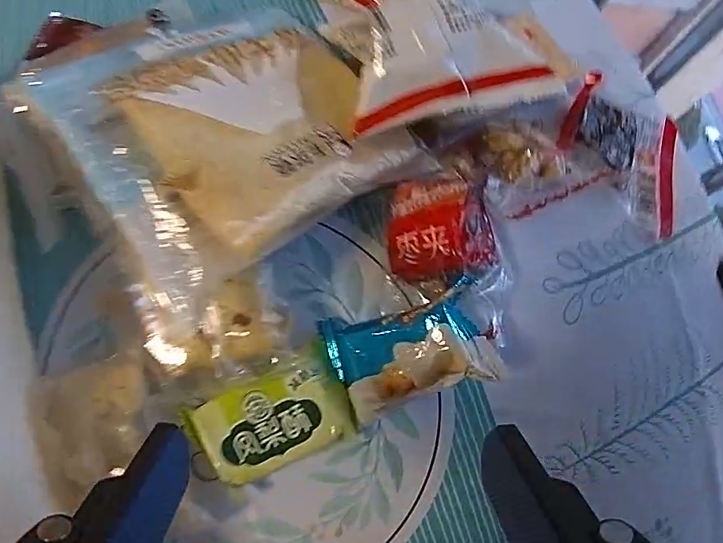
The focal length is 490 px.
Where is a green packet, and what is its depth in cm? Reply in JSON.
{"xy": [291, 412], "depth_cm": 19.9}
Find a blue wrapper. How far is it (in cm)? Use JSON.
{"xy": [396, 358], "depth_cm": 19.3}
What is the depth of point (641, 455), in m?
0.217
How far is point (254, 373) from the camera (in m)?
0.199
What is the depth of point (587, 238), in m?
0.235
